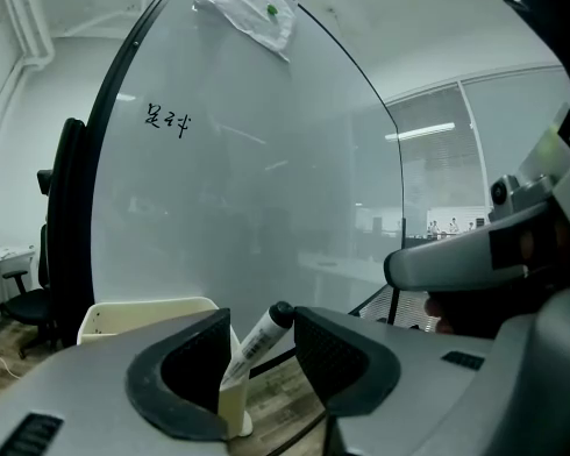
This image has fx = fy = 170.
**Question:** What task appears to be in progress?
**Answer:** Handling a marker at a whiteboard.

**Question:** Can you tell how far pixel [192, 150] is from the camera?
**Answer:** ~16.3 cm

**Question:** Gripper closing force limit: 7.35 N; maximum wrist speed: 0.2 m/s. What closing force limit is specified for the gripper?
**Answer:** The gripper closing force limit is specified as 7.35 N.

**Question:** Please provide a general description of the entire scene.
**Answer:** A gripper with dark finger pads is positioned around a marker in front of a large whiteboard bearing a few handwritten characters in black. A cream-coloured container sits near the lower edge of the board, and a plastic bag hangs at its top. The setting appears to be an office or laboratory, with a black chair on the left and windows on the right.

**Question:** Next, the distance between the cream marker box at pixel [136, 319] and pixel [306, 246].
**Answer:** ~25.6 cm

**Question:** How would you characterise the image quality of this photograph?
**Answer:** The image shows strong wide-angle distortion and is somewhat soft, with a slight greenish tint.

